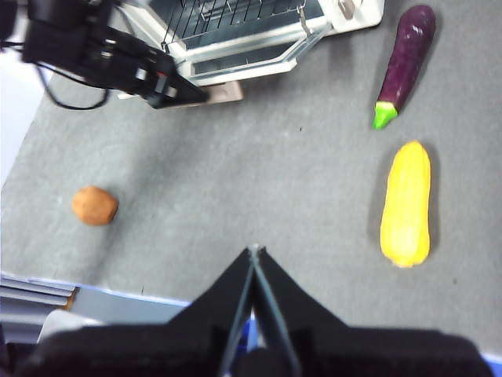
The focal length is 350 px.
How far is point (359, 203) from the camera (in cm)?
41.9
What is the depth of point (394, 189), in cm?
36.7
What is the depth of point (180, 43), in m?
0.597
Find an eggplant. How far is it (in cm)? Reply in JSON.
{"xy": [417, 21], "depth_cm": 42.5}
